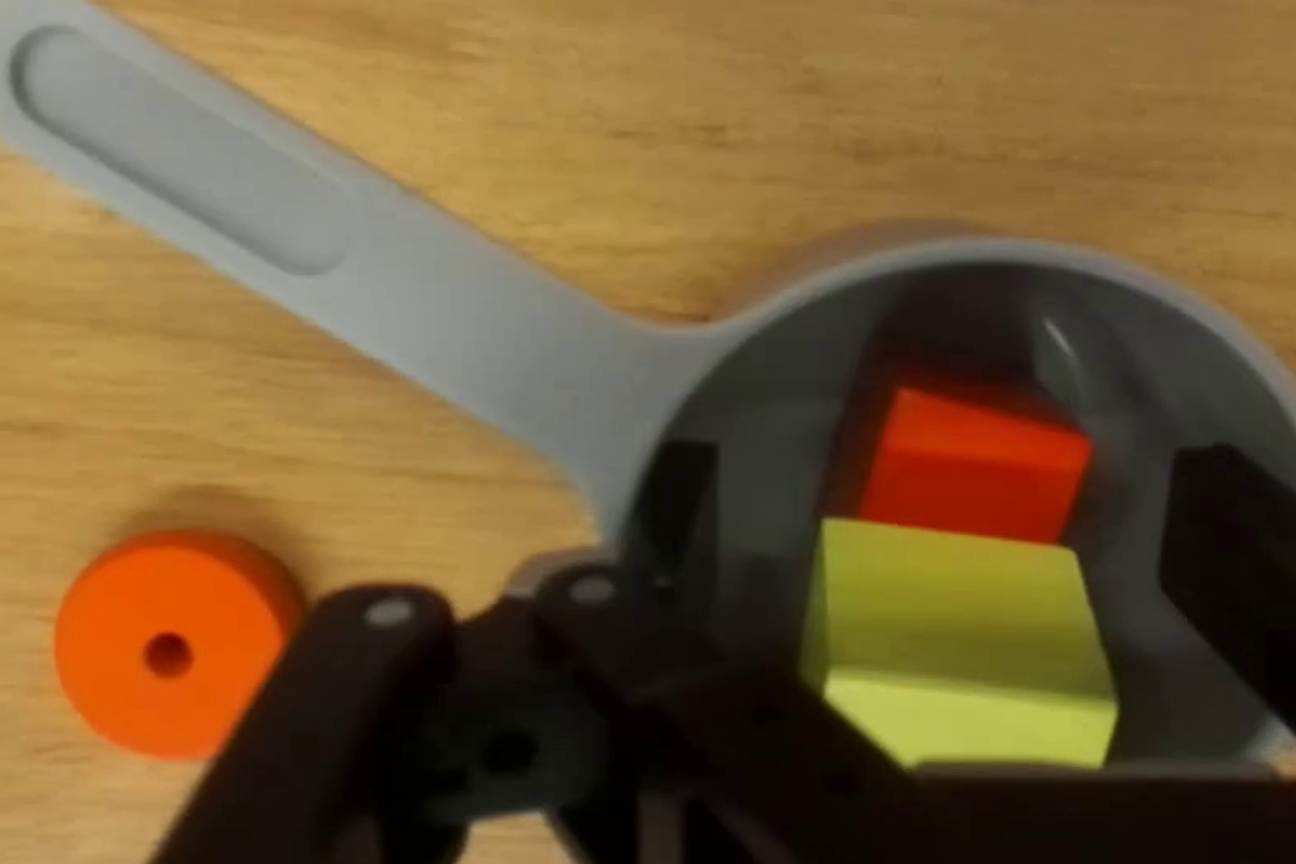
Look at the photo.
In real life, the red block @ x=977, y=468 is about 2.9 centimeters long.
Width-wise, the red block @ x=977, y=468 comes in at 1.9 centimeters.
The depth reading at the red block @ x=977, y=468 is 16.9 centimeters.
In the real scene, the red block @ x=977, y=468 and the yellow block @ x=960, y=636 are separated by 2.7 centimeters, point to point.
